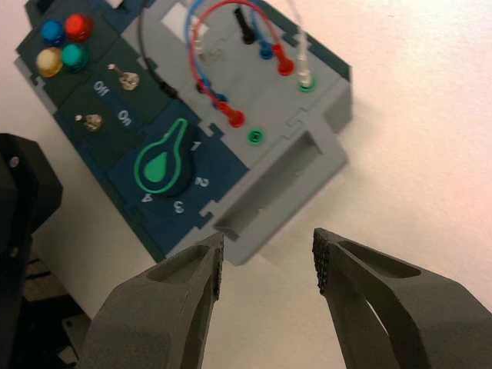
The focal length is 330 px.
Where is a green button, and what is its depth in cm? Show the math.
Pixel: (74, 53)
Opposite edges: (75, 44), (75, 71)
Size in the image = 71 - 44 = 27 px
Real size: about 2.8 cm
Depth = focal length * real size / size in the image = 330 * 2.8 / 27 = 34.2 cm
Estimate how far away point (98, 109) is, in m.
0.321
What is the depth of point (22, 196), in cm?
29.9
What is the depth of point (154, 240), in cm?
27.9
